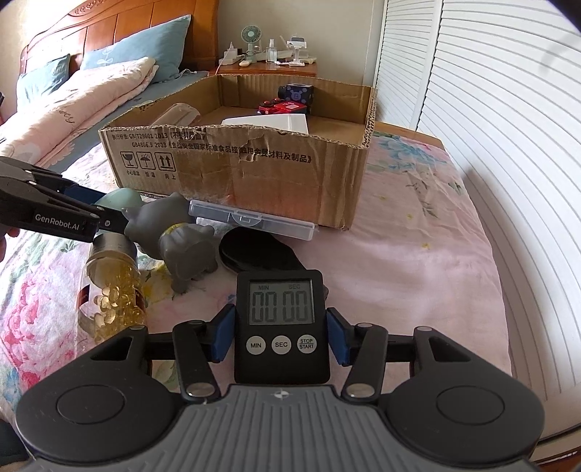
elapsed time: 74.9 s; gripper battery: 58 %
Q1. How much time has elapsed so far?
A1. 74.9 s

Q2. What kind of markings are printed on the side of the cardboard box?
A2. Small black handling symbols

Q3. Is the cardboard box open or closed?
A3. The cardboard box is open at the top.

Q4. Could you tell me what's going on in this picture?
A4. A black gripper is at a cloth-covered table holding a small black device with a screen, an open cardboard box and other odds and ends, with a bed in the background.

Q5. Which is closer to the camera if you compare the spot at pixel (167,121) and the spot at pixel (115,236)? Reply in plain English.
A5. The spot at pixel (115,236), by the look of it.

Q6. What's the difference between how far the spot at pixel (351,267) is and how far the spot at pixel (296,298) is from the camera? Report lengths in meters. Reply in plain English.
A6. It's 0.077m farther away.

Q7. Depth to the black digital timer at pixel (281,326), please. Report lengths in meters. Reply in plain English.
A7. Somewhere near 0.110m.

